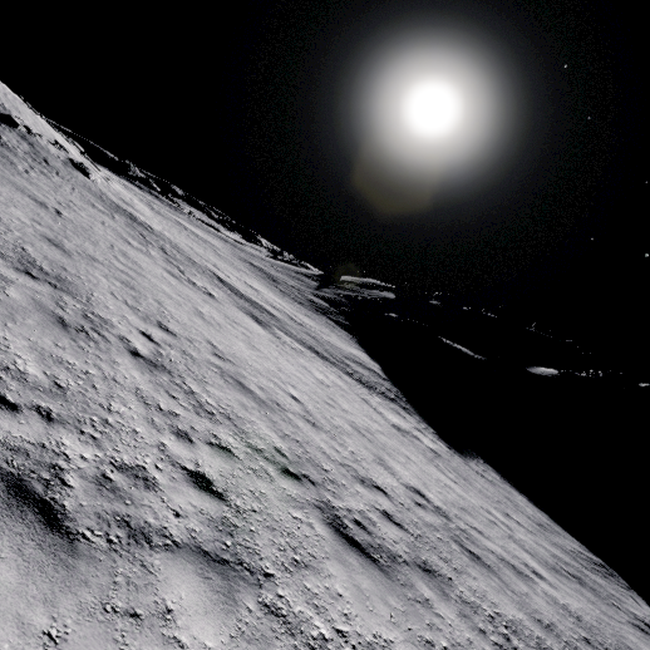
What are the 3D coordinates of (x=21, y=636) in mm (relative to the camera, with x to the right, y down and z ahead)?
(-1850, 1906, 2483)

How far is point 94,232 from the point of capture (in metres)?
13.4

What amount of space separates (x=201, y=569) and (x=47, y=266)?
7.09 m

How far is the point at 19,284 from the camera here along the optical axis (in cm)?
668

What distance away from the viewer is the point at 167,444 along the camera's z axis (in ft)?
17.2

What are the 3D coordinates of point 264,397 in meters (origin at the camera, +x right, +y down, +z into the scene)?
(-1.40, 1.67, 9.30)

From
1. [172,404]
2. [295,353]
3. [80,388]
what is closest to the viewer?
[80,388]

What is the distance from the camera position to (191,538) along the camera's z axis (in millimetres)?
4058

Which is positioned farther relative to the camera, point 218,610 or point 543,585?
point 543,585

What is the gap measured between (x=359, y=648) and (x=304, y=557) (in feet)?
3.58

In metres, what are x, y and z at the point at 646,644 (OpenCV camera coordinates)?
(8.14, 8.08, 10.21)

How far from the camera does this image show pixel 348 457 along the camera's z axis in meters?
9.22

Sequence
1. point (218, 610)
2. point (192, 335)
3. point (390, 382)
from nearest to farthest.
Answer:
point (218, 610)
point (192, 335)
point (390, 382)

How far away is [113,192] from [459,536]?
26761mm

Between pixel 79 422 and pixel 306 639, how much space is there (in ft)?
10.8

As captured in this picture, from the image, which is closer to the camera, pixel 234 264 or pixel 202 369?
pixel 202 369

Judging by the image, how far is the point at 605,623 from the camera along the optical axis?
32.4ft

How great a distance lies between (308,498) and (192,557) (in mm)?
2717

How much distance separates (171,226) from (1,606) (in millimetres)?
31577

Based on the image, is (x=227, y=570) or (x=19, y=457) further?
(x=227, y=570)

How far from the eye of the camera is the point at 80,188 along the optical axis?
1962 centimetres

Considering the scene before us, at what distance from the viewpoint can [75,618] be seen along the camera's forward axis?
2.76 m

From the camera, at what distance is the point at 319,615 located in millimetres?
4228
